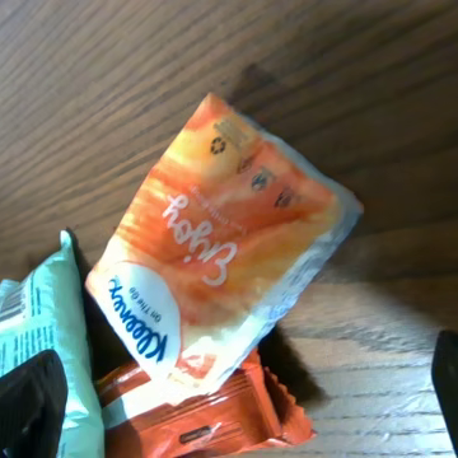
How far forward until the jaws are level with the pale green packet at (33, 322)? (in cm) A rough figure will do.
The approach-axis offset between the TCP and the pale green packet at (33, 322) is 7 cm.

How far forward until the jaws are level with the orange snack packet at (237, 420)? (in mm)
Along the tool axis, the orange snack packet at (237, 420) sits beyond the tool tip by 18 mm.

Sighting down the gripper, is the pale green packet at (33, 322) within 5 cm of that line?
no

